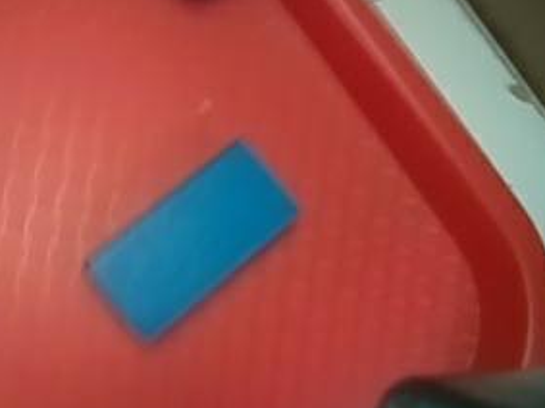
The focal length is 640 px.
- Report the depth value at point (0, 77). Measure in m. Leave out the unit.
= 0.191
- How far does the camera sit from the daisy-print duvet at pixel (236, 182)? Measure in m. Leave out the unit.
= Not found
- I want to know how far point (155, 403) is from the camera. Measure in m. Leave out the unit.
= 0.188
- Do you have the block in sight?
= Yes
